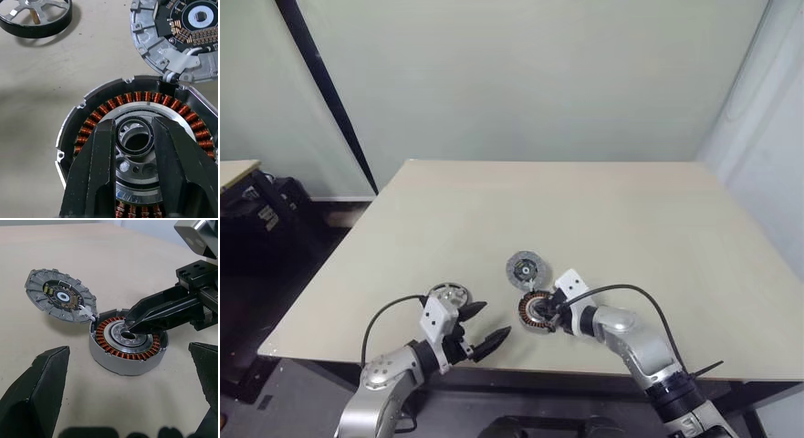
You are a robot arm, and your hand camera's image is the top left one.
Roughly how far is the surface at column 188, row 195 from the lid at column 203, row 27 in the actual scene (cm)? Just the number.
=> 11.2
Compare the lid at column 203, row 27 with the surface at column 21, row 120: which one is closer to the camera?
=> lid at column 203, row 27
does the surface at column 29, row 212 sit further than 7.5cm away from the lens
=> yep
